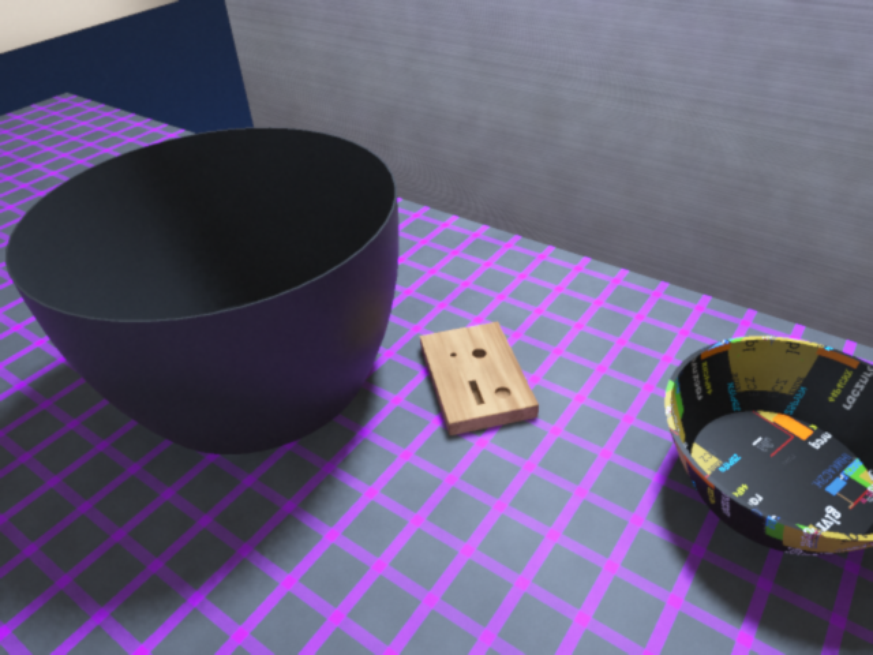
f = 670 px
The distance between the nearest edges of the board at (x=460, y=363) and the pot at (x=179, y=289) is 31 mm.
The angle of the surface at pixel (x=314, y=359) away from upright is 8°.
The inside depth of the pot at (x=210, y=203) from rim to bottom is 135 mm.
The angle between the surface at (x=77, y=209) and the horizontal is 87°.
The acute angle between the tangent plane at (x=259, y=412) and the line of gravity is 16°.
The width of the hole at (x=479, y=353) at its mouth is 11 mm.
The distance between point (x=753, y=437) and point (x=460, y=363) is 194 mm.
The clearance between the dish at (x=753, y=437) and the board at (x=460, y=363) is 83 mm.
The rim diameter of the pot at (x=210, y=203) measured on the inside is 227 mm.
